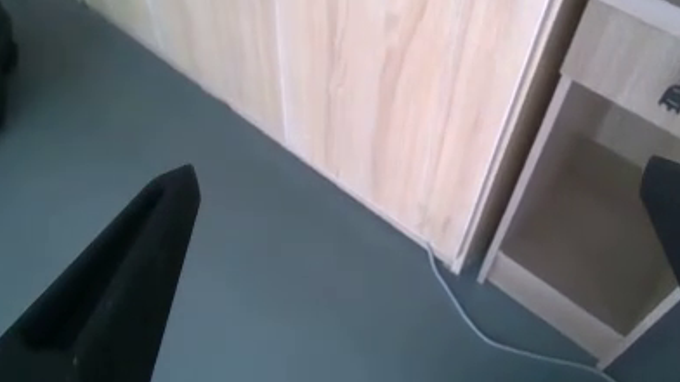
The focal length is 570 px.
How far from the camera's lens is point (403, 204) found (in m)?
1.022

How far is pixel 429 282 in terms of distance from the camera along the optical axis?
1.101m

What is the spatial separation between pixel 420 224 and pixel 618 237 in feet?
1.196

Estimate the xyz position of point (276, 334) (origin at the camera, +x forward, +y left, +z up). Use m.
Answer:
(1.025, 0.115, -0.258)

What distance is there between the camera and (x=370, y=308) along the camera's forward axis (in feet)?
3.490

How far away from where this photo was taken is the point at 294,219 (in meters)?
1.179

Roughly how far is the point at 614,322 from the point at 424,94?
19.54 inches

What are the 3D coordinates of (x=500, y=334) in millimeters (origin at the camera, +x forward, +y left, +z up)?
(1037, -293, -265)

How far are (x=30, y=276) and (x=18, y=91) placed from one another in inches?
20.46

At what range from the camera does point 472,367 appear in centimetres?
100.0

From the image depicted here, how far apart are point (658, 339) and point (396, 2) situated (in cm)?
78.4

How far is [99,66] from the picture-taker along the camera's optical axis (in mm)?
1424

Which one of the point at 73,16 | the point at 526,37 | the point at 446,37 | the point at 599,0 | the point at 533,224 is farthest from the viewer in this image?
the point at 73,16

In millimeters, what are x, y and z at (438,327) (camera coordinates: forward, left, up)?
(1045, -179, -253)

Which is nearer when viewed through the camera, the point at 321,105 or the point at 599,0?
the point at 599,0

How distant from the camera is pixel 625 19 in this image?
581 millimetres

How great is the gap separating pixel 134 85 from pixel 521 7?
3.353 feet

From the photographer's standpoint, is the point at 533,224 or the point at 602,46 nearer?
the point at 602,46

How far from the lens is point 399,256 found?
1.134m

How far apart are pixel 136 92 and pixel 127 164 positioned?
0.216 metres

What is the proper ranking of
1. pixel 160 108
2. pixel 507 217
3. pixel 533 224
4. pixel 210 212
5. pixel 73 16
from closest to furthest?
pixel 507 217
pixel 533 224
pixel 210 212
pixel 160 108
pixel 73 16

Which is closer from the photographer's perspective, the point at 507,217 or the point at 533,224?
the point at 507,217

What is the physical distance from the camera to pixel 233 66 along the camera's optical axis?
110.9cm
